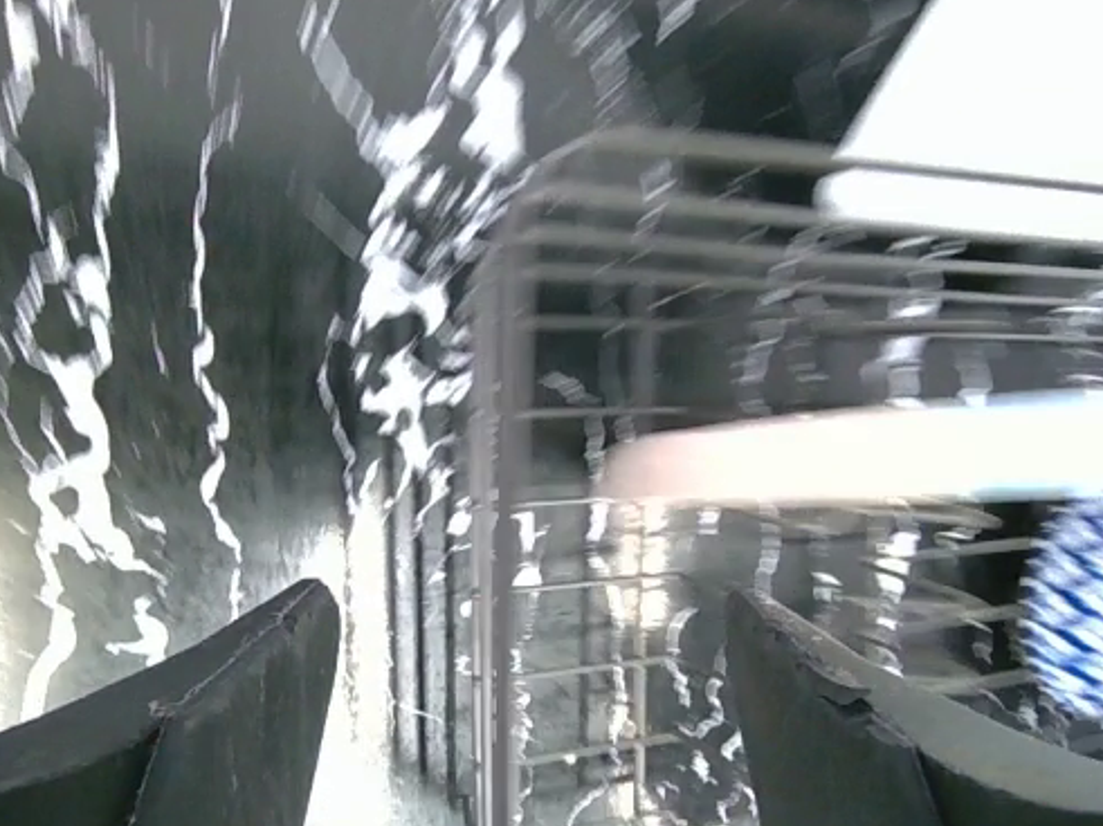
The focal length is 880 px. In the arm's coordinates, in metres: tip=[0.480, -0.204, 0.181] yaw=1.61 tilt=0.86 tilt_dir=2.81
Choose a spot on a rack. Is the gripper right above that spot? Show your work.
Rack: pixel (657, 288)
Where the gripper would land: (355, 507)
Error right in the picture ≈ 0.112 m
Error up in the picture ≈ 0.080 m
Picture right, in the arm's axes = (cos(yaw), sin(yaw)) = (cos(1.61), sin(1.61)) = (-0.039, 0.999)
Picture up, in the arm's axes = (-sin(yaw), cos(yaw)) = (-0.999, -0.039)
Move = error right × picture right + error up × picture up = 0.112 × (-0.039, 0.999) + 0.080 × (-0.999, -0.039) = (-0.084, 0.109) m
New position = tip + move = (0.480, -0.204) + (-0.084, 0.109) = (0.396, -0.095) m
Distance to move = √((-0.084)² + 0.109²) = 0.138 m
Lined up (within 0.02 m)? 0.138 ≥ 0.02, so no
